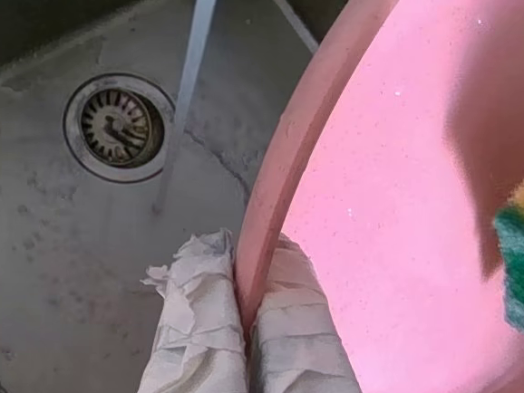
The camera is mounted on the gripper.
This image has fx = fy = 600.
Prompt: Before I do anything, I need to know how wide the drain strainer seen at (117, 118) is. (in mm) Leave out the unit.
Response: 97

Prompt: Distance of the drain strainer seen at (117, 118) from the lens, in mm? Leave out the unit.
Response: 578

